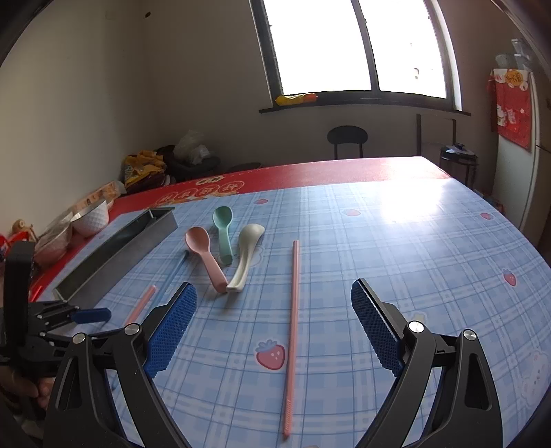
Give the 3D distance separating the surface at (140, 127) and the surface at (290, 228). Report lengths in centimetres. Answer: Approximately 137.2 centimetres.
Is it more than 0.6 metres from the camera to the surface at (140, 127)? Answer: yes
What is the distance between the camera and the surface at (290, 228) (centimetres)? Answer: It's roughly 31.9 centimetres from the lens.
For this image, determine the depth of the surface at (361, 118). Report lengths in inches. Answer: Roughly 43.5 inches from the viewpoint.
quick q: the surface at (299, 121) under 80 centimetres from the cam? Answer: no
